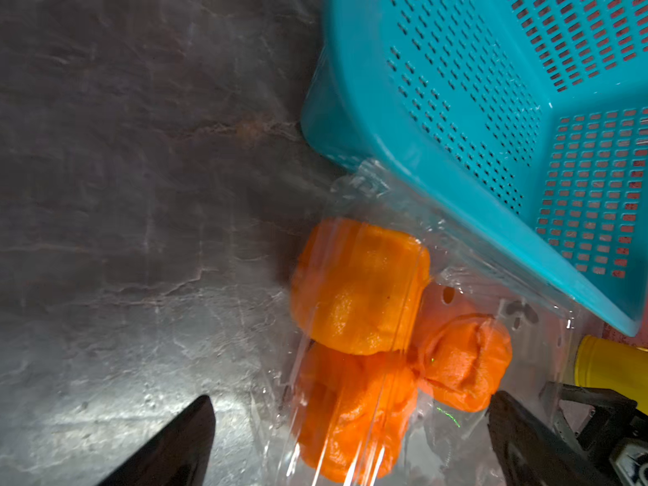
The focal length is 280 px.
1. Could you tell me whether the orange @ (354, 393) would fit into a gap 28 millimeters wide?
No.
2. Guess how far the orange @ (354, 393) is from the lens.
129 millimeters.
